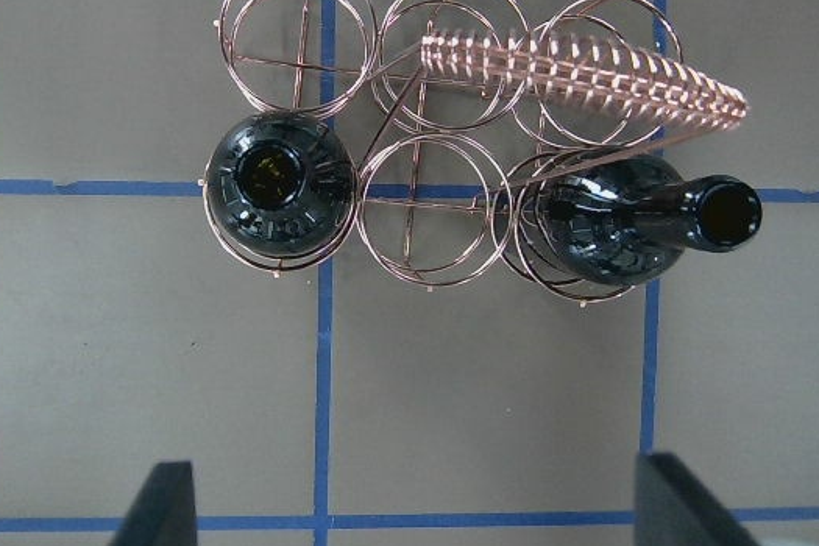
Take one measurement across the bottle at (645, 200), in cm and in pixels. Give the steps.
True size ≈ 5.6 cm
Opposite edges: (634, 157), (664, 270)
Size in the image = √((664 − 634)² + (270 − 157)²) = 117 px
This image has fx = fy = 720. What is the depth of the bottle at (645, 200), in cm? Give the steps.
Distance = focal length × true size ÷ size in the image = 720 × 5.6 ÷ 117 = 34.5 cm
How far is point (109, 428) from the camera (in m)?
0.51
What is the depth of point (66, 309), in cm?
50.5
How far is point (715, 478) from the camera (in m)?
0.54
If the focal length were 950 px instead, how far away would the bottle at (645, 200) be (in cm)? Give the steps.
Distance = focal length × true size ÷ size in the image = 950 × 5.6 ÷ 117 = 45.5 cm
